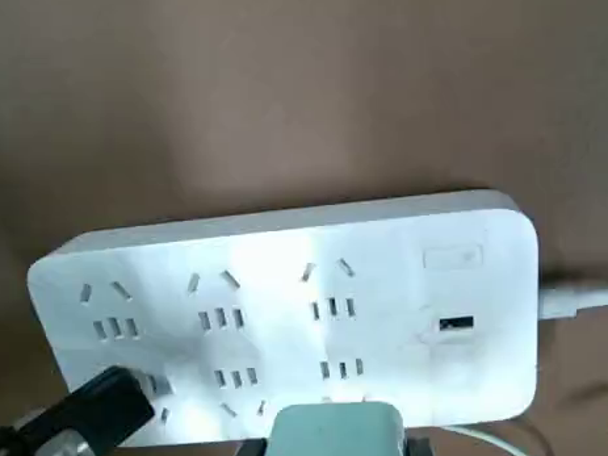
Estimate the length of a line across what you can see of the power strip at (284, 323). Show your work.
Real span: about 18.1 cm
Endpoints: (50, 345), (537, 301)
Span in the image = sqrt((537 - 50)^2 + (345 - 301)^2) = 489 px
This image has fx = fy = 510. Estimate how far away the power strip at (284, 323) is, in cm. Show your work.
Distance from the camera = focal length * real span / span in the image = 510 * 18.1 / 489 = 18.9 cm
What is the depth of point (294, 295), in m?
0.180
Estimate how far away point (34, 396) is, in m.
0.231
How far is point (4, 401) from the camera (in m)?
0.233
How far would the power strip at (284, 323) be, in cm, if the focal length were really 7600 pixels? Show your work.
Distance from the camera = focal length * real span / span in the image = 7600 * 18.1 / 489 = 281.3 cm
